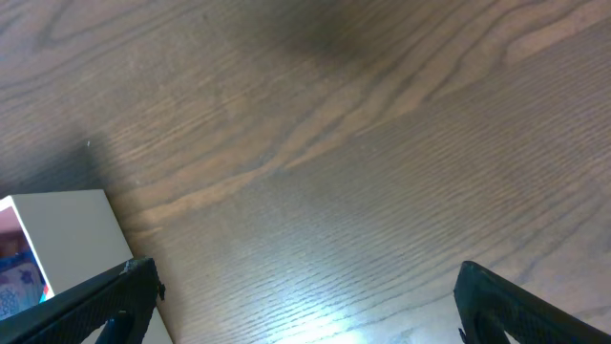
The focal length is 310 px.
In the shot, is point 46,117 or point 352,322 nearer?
point 352,322

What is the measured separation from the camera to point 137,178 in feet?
1.054

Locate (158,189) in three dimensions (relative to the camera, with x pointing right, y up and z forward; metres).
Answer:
(-0.148, -0.020, 0.318)

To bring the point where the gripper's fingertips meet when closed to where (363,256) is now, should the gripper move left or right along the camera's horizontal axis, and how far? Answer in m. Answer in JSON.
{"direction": "right", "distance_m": 0.057}

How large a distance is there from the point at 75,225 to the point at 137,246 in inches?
2.50

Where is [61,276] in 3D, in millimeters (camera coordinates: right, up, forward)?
(-188, -82, 239)

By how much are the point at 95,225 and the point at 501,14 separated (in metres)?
0.423

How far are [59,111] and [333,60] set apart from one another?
0.300 metres

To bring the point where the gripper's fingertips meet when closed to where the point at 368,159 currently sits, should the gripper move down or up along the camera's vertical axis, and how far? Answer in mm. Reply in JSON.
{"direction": "up", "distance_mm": 46}

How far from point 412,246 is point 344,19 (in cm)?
22.2

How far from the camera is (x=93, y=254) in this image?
27.5 cm

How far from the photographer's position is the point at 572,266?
0.872 ft

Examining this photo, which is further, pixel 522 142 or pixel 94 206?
pixel 94 206

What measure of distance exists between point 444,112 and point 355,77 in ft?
0.286

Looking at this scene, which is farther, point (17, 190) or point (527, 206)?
point (17, 190)

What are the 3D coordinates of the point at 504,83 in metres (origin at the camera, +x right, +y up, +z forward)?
(0.181, 0.078, 0.275)

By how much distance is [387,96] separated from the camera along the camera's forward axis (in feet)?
0.946

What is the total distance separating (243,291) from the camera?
0.999 ft

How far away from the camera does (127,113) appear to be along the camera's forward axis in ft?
1.063

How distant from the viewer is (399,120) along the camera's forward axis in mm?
287

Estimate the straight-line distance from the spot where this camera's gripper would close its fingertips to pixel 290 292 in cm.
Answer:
22.0

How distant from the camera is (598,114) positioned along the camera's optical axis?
26.5 cm

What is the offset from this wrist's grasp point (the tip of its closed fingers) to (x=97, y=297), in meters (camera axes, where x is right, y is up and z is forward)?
(-0.048, 0.005, -0.023)

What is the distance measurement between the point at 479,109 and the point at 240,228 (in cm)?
25.0

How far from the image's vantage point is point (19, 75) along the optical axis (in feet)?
1.123
